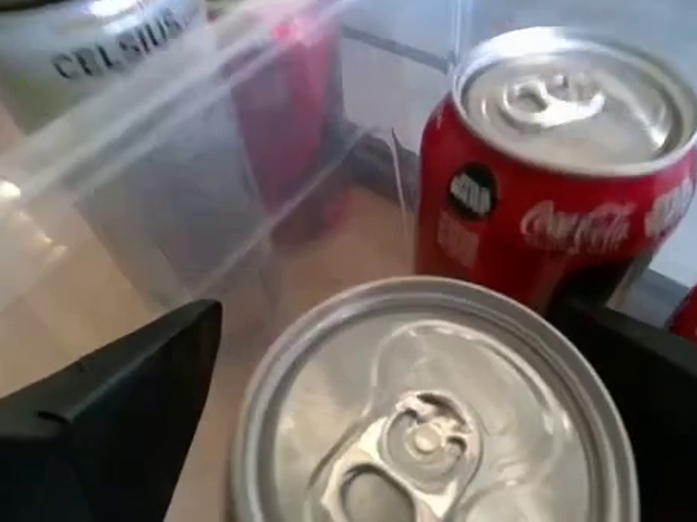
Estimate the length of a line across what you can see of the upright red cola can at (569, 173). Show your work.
Physical size ≈ 6.4 cm
Edge pixels: (424, 127), (685, 211)
Size in pixels = √((685 − 424)² + (211 − 127)²) = 274 px
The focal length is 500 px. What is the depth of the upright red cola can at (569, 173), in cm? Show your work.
Distance = focal length × physical size ÷ size in pixels = 500 × 6.4 ÷ 274 = 11.7 cm
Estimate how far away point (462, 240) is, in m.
0.132
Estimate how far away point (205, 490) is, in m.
0.188
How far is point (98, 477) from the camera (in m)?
0.064
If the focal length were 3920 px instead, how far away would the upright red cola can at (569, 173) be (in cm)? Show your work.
Distance = focal length × physical size ÷ size in pixels = 3920 × 6.4 ÷ 274 = 91.6 cm
